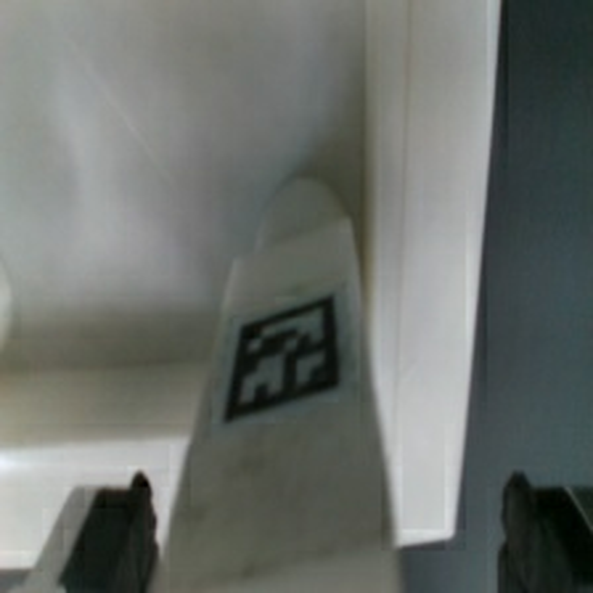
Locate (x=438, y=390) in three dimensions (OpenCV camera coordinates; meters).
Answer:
(0.039, 0.016, 0.119)

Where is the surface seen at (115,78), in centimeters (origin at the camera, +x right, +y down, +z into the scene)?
(-5.5, -3.6, 12.5)

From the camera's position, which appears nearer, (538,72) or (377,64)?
(377,64)

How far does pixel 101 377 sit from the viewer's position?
143 mm

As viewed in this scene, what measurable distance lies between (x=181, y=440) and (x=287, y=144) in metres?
0.060

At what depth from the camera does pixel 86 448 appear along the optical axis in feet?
0.408

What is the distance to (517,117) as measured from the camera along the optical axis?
13.0 centimetres

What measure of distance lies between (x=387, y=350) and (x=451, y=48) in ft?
0.152

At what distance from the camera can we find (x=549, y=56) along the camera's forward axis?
0.126m

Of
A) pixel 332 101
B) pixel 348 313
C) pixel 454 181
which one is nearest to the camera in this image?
pixel 348 313

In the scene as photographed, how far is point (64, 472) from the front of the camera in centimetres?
12.6

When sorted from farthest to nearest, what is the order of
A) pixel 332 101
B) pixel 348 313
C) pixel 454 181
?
pixel 332 101
pixel 454 181
pixel 348 313

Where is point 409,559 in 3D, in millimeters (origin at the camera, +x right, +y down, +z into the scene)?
(44, 61, 170)

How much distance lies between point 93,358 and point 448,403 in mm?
117

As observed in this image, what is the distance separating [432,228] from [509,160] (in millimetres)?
43

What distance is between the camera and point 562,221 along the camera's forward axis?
0.138 meters

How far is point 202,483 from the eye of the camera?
2.59 inches

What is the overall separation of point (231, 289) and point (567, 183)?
11.0 centimetres

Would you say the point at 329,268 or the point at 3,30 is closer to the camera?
the point at 329,268

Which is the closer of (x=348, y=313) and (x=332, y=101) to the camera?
(x=348, y=313)

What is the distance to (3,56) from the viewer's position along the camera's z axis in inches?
4.85

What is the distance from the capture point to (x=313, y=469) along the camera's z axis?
6.2 centimetres

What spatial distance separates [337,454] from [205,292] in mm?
87
